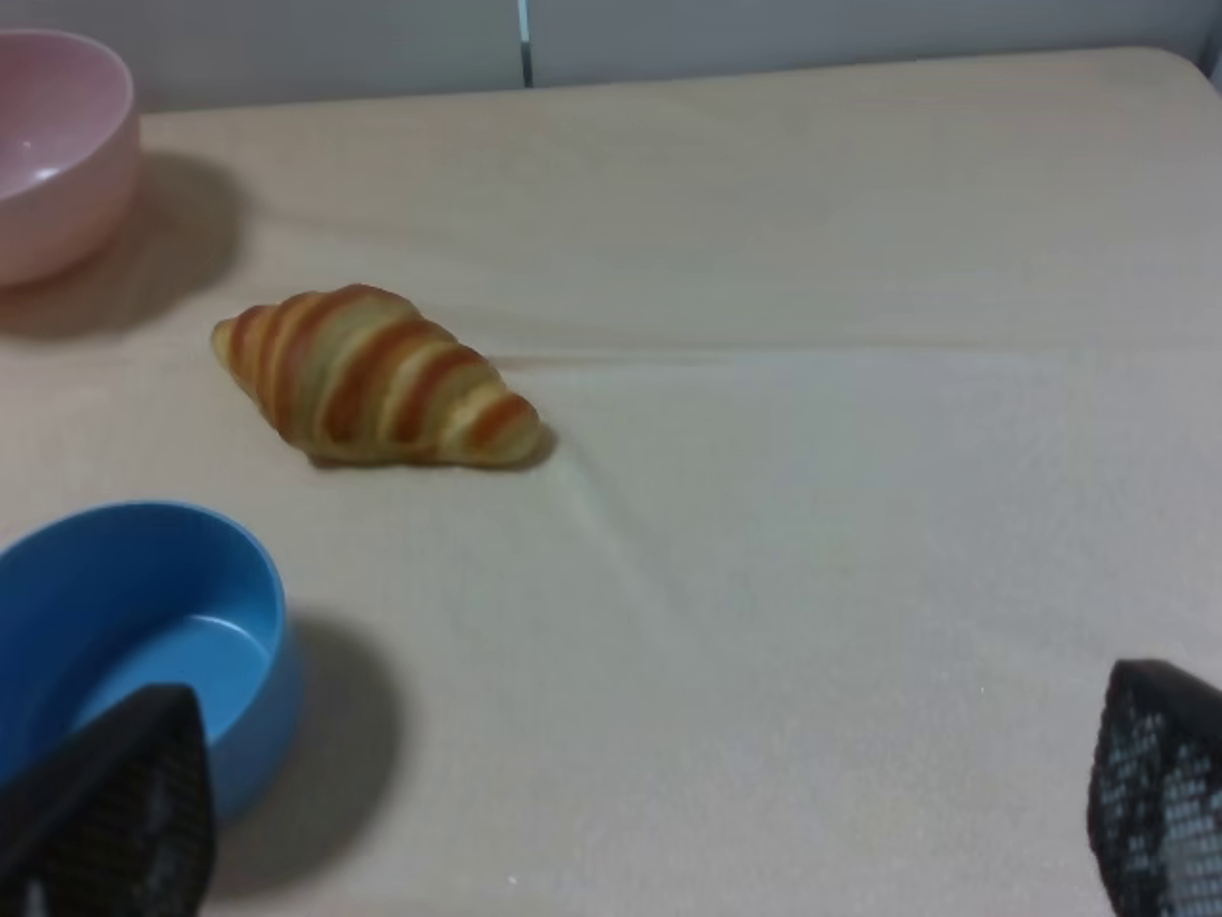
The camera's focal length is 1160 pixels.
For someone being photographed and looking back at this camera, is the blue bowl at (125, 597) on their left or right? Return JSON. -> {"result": "right"}
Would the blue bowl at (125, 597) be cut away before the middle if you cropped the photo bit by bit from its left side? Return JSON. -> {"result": "yes"}
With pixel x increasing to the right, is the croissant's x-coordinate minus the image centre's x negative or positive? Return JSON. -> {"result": "negative"}
